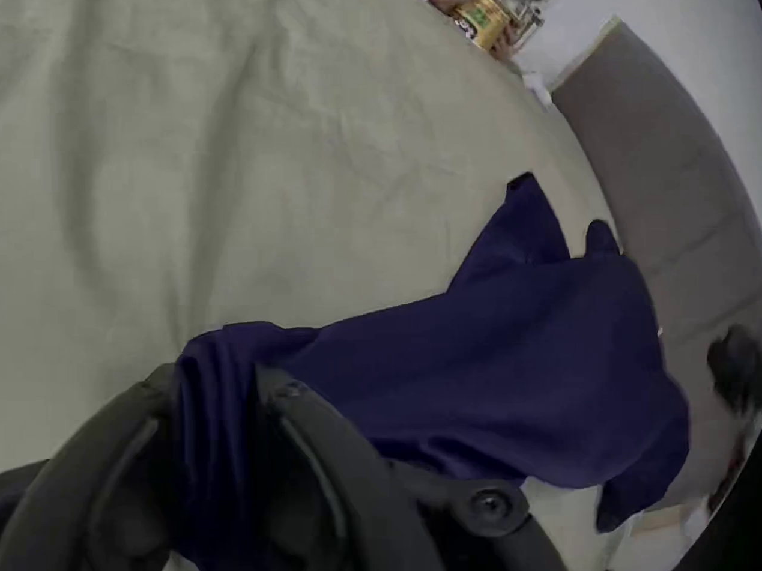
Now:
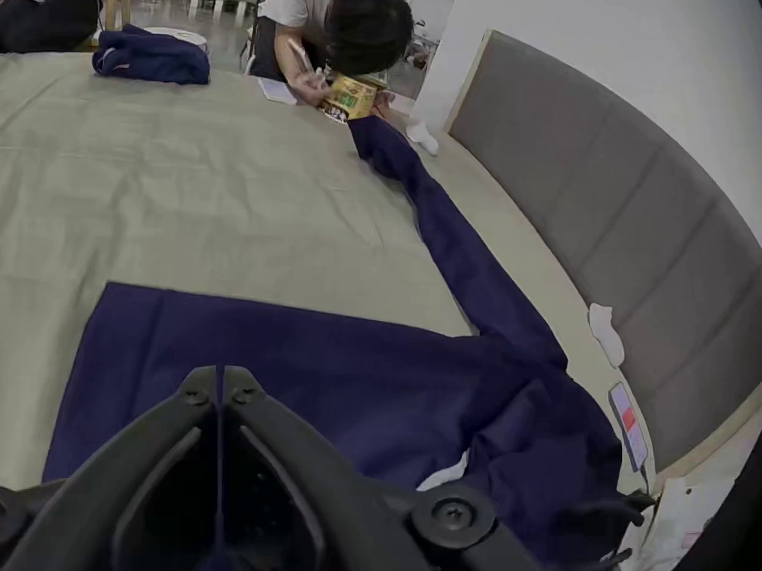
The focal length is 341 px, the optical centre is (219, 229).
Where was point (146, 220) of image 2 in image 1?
[306, 32]
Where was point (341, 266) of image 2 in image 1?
[500, 168]
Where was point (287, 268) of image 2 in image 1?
[459, 145]
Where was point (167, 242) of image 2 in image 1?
[335, 63]
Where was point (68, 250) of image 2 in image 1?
[205, 30]
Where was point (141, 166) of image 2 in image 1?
out of view
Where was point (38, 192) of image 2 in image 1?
out of view
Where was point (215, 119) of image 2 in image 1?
out of view
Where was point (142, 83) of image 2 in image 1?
out of view
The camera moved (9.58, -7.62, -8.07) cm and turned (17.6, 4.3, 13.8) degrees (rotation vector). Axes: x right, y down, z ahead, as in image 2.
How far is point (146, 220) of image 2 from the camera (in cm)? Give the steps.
Match in image 1: (306, 32)
Lens distortion: too large to triangulate
Depth ≈ 35.5 cm
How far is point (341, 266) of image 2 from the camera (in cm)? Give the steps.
Match in image 1: (500, 168)
Lens distortion: too large to triangulate
Depth ≈ 35.6 cm
